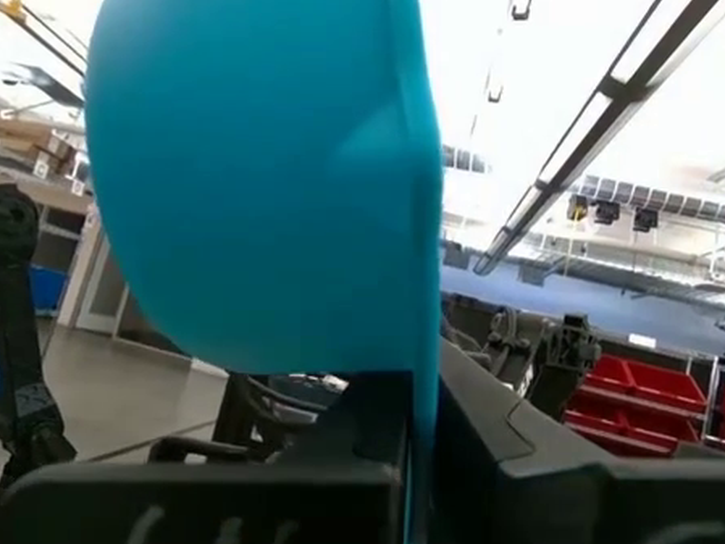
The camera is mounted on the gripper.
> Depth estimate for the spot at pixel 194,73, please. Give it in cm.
I'd say 6.7cm.
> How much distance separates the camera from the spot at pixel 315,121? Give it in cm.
6.5cm from the camera.
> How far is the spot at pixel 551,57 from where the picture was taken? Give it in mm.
Around 3325mm.
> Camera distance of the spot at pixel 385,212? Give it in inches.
Depth: 2.6in.
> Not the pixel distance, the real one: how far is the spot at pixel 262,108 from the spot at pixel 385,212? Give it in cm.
Approximately 2.0cm.
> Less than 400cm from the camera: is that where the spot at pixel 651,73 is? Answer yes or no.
Yes.
